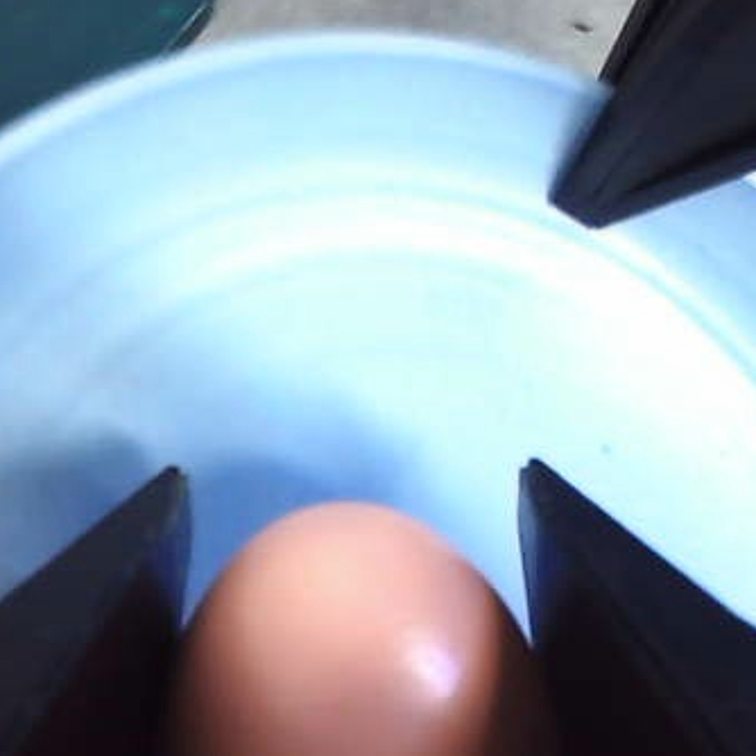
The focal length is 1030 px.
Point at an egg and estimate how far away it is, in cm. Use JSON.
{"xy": [351, 657], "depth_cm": 9.5}
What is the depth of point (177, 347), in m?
0.183
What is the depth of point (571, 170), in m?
0.183
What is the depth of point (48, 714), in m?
0.078
